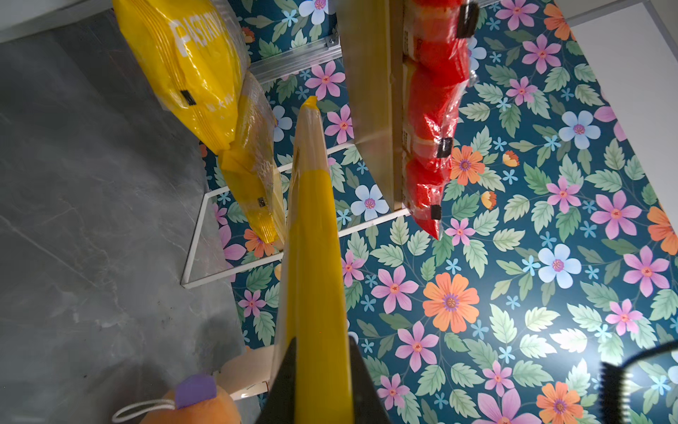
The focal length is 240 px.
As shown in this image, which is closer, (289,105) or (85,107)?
(85,107)

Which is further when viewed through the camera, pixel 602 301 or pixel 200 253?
pixel 602 301

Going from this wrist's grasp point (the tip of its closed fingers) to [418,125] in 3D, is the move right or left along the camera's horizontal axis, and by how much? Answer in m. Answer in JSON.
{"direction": "right", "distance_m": 0.080}

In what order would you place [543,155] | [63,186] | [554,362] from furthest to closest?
[543,155] > [554,362] > [63,186]

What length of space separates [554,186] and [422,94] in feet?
1.841

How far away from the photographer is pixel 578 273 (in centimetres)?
51.0

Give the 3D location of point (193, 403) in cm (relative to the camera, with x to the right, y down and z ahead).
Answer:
(-11.1, 15.0, 20.0)

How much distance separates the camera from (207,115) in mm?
153

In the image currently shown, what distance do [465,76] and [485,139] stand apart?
1.614 feet

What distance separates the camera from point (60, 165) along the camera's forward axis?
0.747 ft

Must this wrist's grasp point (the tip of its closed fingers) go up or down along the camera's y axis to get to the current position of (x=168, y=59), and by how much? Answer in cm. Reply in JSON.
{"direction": "up", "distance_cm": 13.1}

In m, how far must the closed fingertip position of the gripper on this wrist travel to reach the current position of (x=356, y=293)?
0.470

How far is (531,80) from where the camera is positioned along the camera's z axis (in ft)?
1.857

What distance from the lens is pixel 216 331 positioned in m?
0.396

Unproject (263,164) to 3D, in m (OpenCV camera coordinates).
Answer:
(-0.060, -0.045, 0.228)

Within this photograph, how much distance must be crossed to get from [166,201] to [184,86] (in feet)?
0.937

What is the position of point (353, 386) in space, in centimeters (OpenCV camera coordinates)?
(0.8, 4.5, 6.6)

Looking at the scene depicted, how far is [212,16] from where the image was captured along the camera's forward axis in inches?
7.81

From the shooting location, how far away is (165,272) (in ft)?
1.061

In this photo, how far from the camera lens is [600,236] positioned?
0.515 metres

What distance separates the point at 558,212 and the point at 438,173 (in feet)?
1.689

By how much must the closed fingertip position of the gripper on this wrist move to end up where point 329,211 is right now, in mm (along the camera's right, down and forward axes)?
(2, -52, 8)

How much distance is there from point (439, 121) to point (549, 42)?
68.1 cm

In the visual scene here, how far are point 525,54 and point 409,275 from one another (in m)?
0.579

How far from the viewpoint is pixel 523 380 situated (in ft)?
1.623

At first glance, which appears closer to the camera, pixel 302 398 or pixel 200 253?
pixel 302 398

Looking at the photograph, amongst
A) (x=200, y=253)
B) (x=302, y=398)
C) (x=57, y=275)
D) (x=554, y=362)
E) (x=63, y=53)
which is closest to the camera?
(x=302, y=398)
